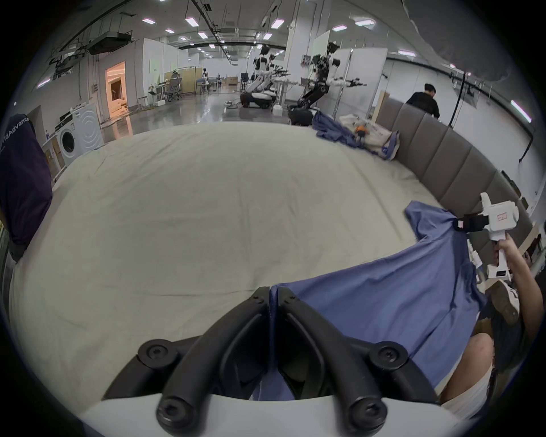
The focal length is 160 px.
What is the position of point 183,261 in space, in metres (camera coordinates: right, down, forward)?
(-0.130, 0.062, 0.207)

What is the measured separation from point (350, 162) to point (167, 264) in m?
0.62

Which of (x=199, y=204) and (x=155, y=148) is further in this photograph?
(x=155, y=148)

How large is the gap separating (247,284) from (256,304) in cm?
12.5

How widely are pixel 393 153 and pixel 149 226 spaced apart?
104.3 centimetres

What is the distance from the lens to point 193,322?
155 mm

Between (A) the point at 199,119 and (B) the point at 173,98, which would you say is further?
(B) the point at 173,98

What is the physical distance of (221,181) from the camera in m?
0.34

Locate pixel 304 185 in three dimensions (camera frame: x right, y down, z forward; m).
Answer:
(0.074, -0.081, 0.377)

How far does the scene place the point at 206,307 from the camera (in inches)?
6.74

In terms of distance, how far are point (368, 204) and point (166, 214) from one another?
0.46m

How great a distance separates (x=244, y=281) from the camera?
0.672 ft

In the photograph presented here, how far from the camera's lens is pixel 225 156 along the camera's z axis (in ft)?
1.41

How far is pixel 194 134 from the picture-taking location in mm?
546

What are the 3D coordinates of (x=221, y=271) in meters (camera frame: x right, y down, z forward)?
(-0.072, 0.072, 0.209)

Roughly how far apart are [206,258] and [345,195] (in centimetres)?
34.0

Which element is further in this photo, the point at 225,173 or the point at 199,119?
the point at 199,119

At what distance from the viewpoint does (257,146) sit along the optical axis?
49.9 cm

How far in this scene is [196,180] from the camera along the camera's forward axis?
1.108ft

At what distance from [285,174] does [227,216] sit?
196 millimetres

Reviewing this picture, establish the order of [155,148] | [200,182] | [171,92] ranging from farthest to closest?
[171,92] > [155,148] > [200,182]

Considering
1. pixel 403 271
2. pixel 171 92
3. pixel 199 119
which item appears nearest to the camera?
pixel 403 271

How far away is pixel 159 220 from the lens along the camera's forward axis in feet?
0.81
